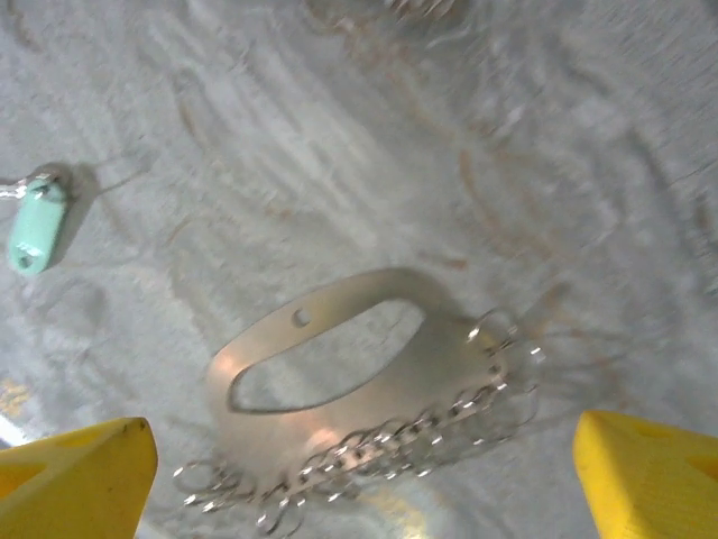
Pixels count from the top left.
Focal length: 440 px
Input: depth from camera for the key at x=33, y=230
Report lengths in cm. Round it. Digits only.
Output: 21
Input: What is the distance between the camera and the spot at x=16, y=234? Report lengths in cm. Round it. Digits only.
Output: 21
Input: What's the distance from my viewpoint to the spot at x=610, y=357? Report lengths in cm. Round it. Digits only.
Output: 20
